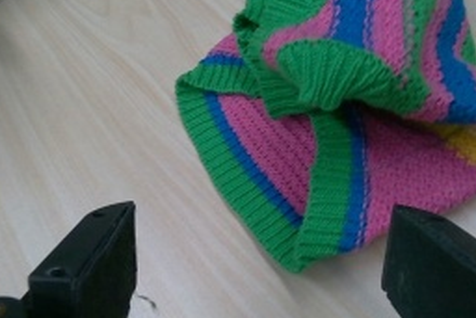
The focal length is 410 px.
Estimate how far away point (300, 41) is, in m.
0.149
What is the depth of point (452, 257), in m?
0.074
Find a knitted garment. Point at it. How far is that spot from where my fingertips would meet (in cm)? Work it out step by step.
Where the fingertips would meet: at (252, 222), depth ≈ 11.2 cm
Knitted garment: at (320, 99), depth ≈ 14.3 cm
Forward = object depth - fingertip depth = 14.3 - 11.2 = 3.1 cm
Right of the fingertips ≈ 2.6 cm
Down from the fingertips ≈ -4.2 cm
Distance = √(forward² + right² + down²) = √(3.1² + 2.6² + (-4.2)²) = 5.8 cm
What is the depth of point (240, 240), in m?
0.198
